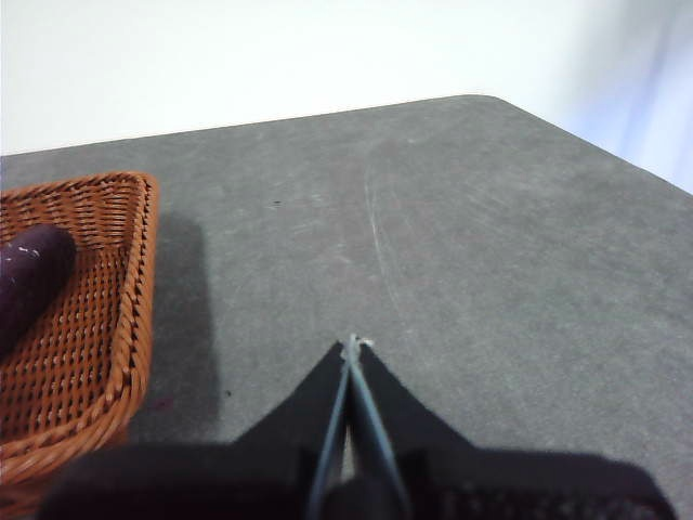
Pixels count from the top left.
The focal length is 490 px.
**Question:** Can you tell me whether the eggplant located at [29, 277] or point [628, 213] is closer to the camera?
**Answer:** The eggplant located at [29, 277]

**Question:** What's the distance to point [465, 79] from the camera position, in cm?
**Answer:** 74.7 centimeters

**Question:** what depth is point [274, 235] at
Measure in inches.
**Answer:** 17.1 inches

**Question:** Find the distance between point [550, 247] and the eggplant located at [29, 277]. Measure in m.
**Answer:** 0.374 meters

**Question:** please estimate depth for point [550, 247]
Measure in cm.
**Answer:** 39.2 centimeters

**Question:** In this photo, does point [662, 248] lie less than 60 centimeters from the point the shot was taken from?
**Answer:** Yes

